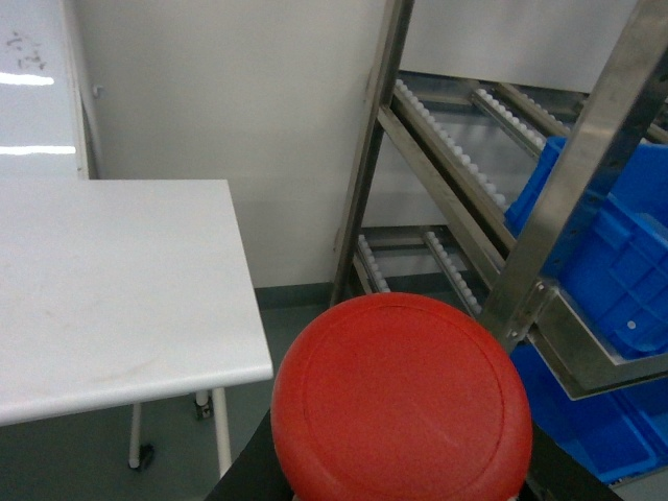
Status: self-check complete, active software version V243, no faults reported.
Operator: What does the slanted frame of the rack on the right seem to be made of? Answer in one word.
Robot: Metal
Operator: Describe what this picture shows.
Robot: A large round red object is close to the camera, with a white table on the left and a metal rack holding blue bins on the right.
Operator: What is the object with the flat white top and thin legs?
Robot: A white table
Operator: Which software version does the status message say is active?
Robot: The active software version is V243.
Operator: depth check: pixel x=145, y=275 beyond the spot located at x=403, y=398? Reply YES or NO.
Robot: YES
